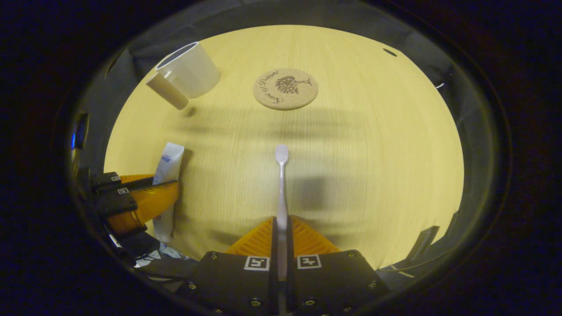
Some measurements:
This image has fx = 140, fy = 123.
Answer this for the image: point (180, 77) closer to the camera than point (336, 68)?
yep
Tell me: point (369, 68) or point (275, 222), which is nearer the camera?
point (275, 222)
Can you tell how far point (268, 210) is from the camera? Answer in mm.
~131 mm
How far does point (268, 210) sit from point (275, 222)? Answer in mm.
~15 mm
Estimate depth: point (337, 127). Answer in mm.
~140 mm
